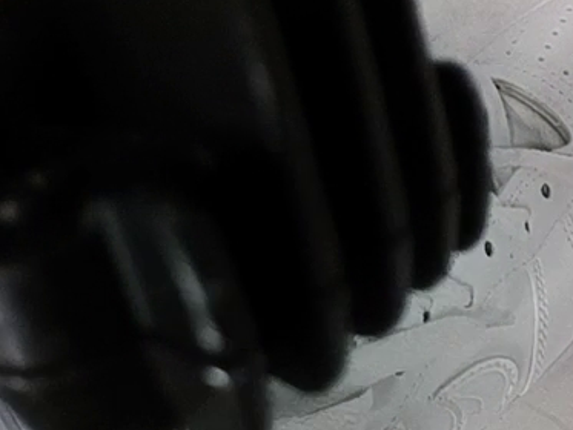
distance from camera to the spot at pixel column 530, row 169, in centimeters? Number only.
14.1

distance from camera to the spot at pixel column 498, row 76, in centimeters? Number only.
15.0

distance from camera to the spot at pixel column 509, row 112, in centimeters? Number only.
14.8

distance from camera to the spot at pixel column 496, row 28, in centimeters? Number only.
22.5

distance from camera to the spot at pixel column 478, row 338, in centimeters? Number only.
12.9

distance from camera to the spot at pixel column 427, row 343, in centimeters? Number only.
11.9

